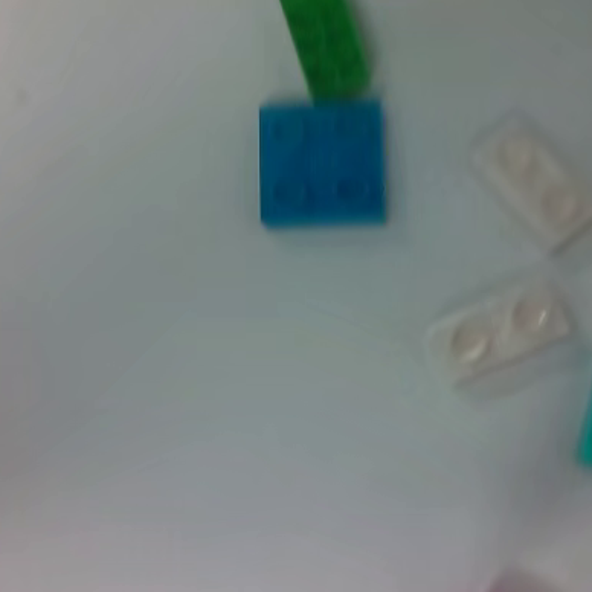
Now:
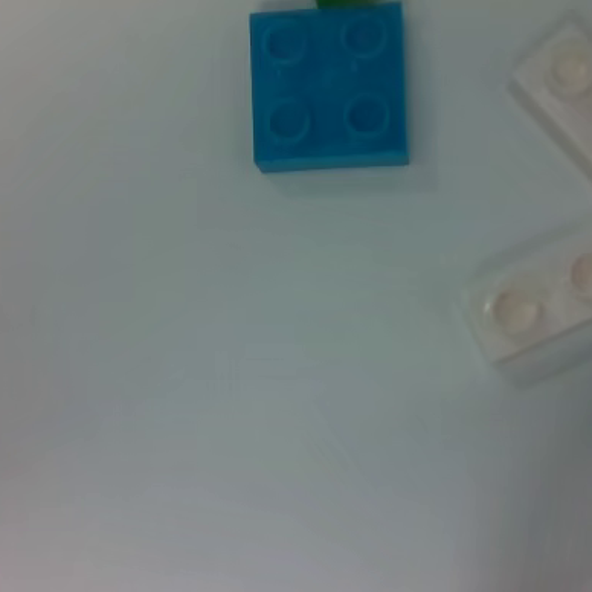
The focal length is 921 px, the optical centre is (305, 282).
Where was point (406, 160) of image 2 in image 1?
[383, 220]
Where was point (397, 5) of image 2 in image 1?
[377, 104]
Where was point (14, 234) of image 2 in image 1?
[69, 281]
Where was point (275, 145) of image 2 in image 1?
[277, 208]
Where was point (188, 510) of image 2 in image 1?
[206, 506]
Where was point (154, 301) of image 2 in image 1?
[181, 335]
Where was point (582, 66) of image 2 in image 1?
[522, 149]
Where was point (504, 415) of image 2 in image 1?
[463, 429]
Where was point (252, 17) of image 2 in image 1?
[261, 111]
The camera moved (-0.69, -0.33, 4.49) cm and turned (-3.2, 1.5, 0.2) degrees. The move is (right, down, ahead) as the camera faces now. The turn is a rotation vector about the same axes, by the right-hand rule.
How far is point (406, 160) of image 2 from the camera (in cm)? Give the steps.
In image 1: (383, 220)
Lens distortion: small
Corrected for the turn = (383, 220) rotated by (3.2, -1.5, -0.2) degrees = (359, 168)
Disparity in x = 359 - 406 = -47 px
Pixels from centre = 359 - 305 = 54 px
Depth = (focal length * move right - pixels from centre * move ahead) / disparity = (921 * (-0.69) - 54 * 4.49) / (-47) = (-635.49 - 242.46) / (-47) = -877.95 / (-47) = 18.7 cm
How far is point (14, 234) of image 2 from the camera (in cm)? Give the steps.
In image 1: (69, 281)
Lens distortion: small
Corrected for the turn = (69, 281) rotated by (3.2, -1.5, -0.2) degrees = (43, 230)
Disparity in x = 43 - 14 = 29 px
Pixels from centre = 43 - 305 = -262 px
Depth = (focal length * move right - pixels from centre * move ahead) / disparity = (921 * (-0.69) - (-262) * 4.49) / 29 = (-635.49 - (-1176.38)) / 29 = 540.89 / 29 = 18.7 cm
